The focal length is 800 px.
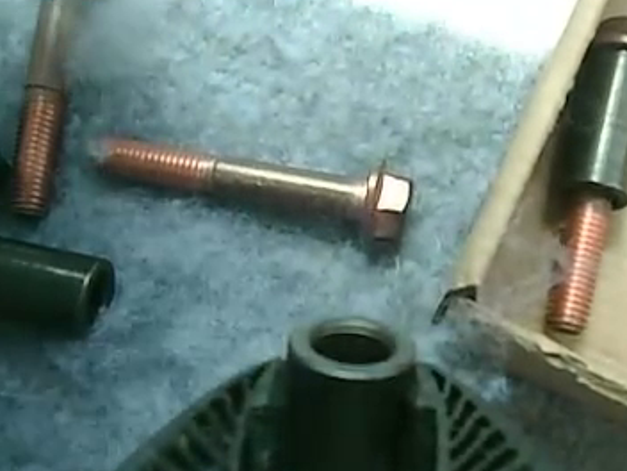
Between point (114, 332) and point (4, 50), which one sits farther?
point (4, 50)

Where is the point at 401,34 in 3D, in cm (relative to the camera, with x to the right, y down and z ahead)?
(2.2, -5.1, 20.4)

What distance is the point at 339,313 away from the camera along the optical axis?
185 mm

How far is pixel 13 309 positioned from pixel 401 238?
3.38 inches

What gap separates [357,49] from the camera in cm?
20.3

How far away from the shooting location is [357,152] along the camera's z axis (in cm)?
19.5

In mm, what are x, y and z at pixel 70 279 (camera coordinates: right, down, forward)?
(-51, 9, 174)

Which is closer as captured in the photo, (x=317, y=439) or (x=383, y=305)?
(x=317, y=439)

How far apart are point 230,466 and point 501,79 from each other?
133 millimetres

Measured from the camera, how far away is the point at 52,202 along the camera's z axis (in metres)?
0.194

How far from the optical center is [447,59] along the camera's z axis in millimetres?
202

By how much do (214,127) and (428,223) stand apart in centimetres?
5.7

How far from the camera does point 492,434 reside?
0.105 meters

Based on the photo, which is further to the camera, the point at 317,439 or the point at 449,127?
the point at 449,127

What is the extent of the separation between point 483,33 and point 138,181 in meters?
0.094

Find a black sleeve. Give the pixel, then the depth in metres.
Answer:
[342,470], 0.116 metres

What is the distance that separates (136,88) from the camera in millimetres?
202

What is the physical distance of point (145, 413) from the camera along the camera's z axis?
18.0 cm
